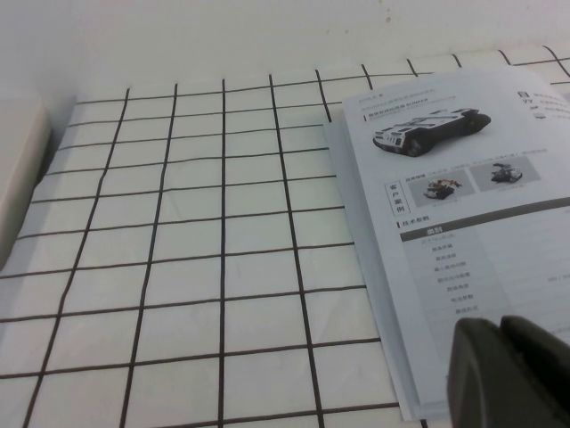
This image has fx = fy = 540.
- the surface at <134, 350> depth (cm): 31.6
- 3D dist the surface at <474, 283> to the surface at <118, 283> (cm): 22.4
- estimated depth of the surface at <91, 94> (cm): 56.7
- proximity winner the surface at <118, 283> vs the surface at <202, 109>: surface at <118, 283>
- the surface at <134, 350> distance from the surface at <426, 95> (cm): 30.3
